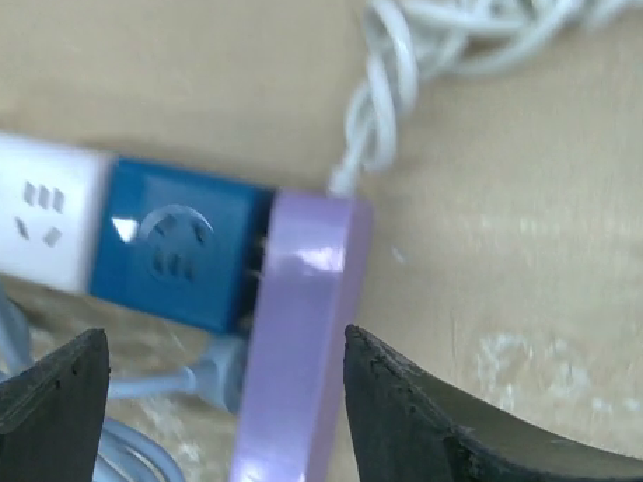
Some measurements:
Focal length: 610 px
Of the white cube at column 35, row 185 and the purple power strip, the object located closer to the end-effector's fingertips is the purple power strip.
direction to move the purple power strip to reach the blue cube socket, left or right: left
